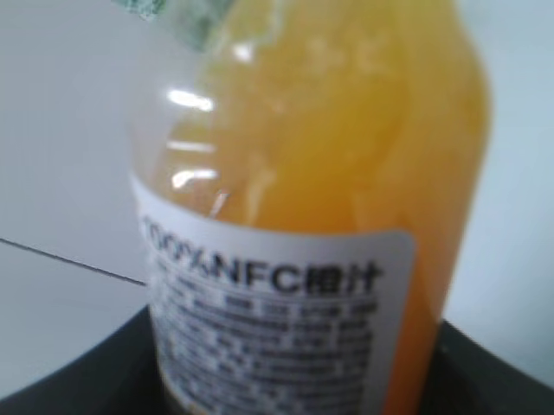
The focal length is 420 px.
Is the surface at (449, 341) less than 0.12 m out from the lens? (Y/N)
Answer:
Y
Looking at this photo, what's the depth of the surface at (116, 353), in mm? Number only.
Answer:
80
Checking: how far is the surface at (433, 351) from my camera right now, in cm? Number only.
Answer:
8.1
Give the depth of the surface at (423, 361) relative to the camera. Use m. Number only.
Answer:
0.078
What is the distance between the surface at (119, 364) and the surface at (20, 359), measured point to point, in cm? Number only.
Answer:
33.6
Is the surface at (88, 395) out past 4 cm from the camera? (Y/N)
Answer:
Y
